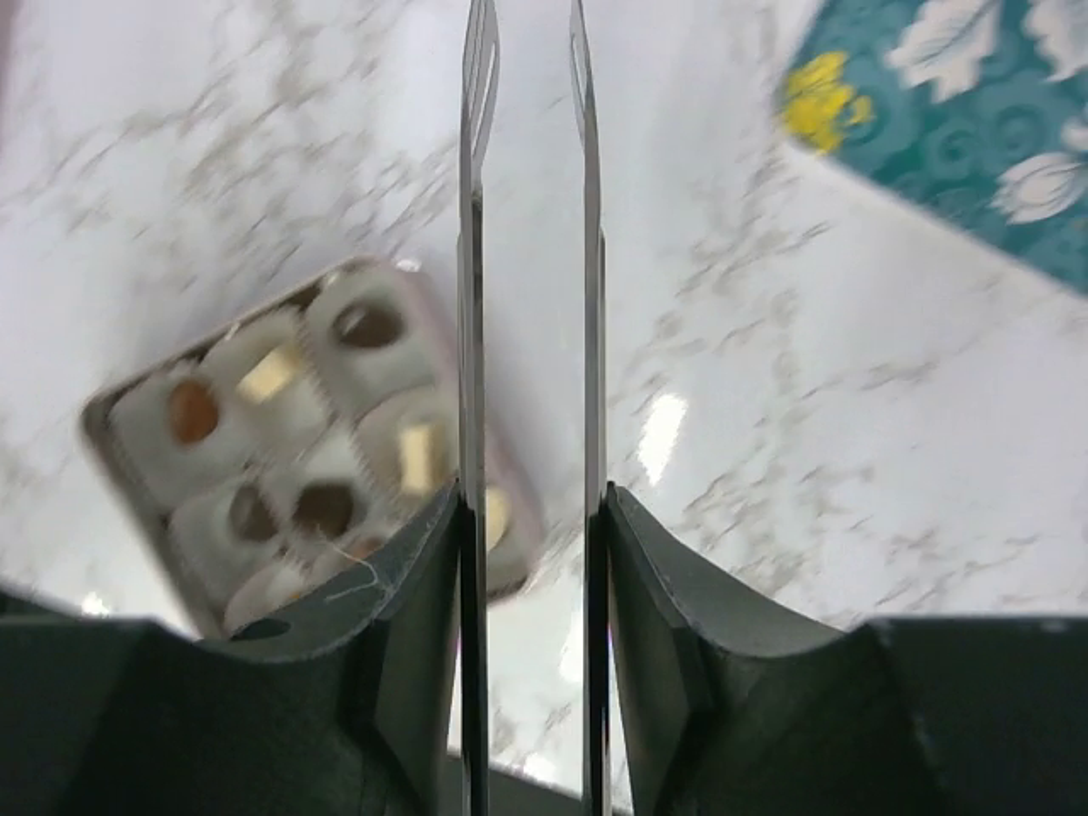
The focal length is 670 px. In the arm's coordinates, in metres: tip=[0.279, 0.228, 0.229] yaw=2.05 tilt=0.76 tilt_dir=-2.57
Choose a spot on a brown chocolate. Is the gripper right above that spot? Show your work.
Brown chocolate: pixel (191, 407)
Going straight down, the gripper lands at: (571, 404)
Offset right in the image ≈ -0.204 m
Offset up in the image ≈ 0.001 m
Image right, in the arm's axes = (cos(yaw), sin(yaw)) = (cos(2.05), sin(2.05)) = (-0.461, 0.887)
Image up, in the arm's axes = (-sin(yaw), cos(yaw)) = (-0.887, -0.461)
Move = offset right × image right + offset up × image up = -0.204 × (-0.461, 0.887) + 0.001 × (-0.887, -0.461) = (0.093, -0.181) m
Goal = tip + move = (0.279, 0.228) + (0.093, -0.181) = (0.372, 0.047) m
Distance to move = √(0.093² + (-0.181)²) = 0.203 m
Lined up (within 0.02 m)? 0.203 ≥ 0.02, so no
